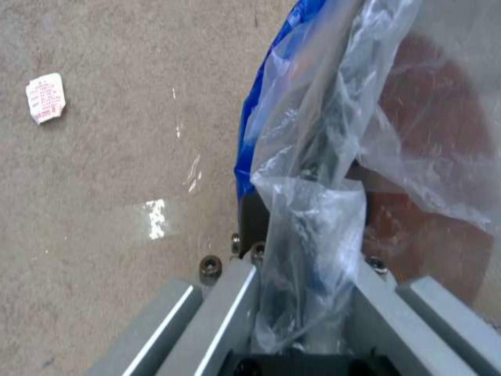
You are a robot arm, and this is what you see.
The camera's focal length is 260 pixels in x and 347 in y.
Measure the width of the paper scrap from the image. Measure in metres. ~0.047 m
